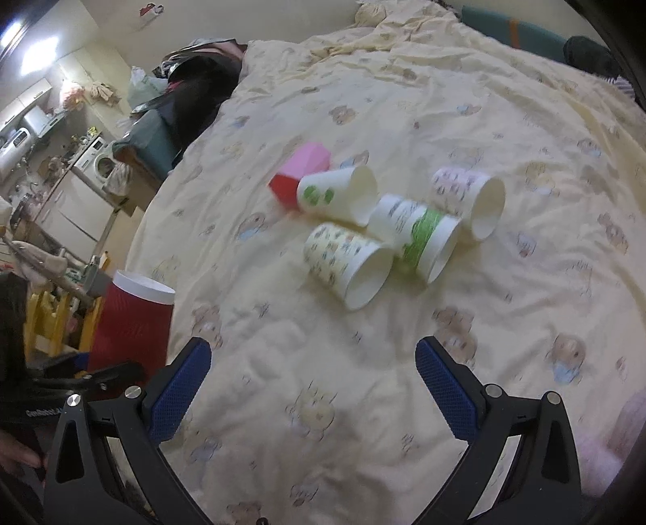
I want to know how far the spot at pixel [255, 444] is from the camera. Use inches. Tell me briefly.
=> Approximately 7.8 in.
Need the closer of the spot at pixel [330, 122] and the spot at pixel [431, 262] to the camera. Answer in a sentence.
=> The spot at pixel [431, 262] is closest.
Tell me the distance from the camera to the spot at pixel [255, 350]. Use inches. Tell me briefly.
=> Roughly 10.1 in.
Distance of the spot at pixel [398, 188] from the lens, in inches? Answer in a sentence.
=> I'd say 11.3 in.
Distance of the spot at pixel [499, 262] from the lens, in inches? Answer in a sentence.
=> That's 8.2 in.
